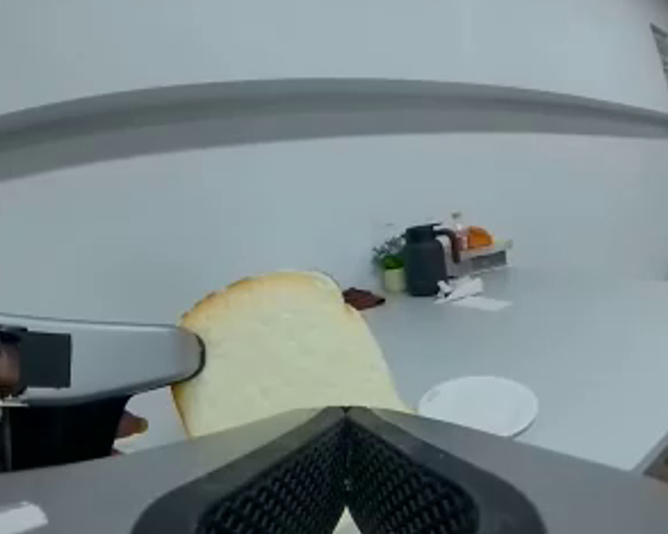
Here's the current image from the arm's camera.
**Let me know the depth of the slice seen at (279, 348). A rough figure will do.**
Approximately 7 in.

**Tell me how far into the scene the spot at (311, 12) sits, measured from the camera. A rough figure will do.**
About 37 in.

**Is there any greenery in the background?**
Yes, there is.

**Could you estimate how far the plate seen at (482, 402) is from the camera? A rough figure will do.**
Depth: 17 in.

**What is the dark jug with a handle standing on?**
The light-coloured table.

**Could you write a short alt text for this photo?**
A robot gripper's view of a slice of bread held up near a table against a pale wall.

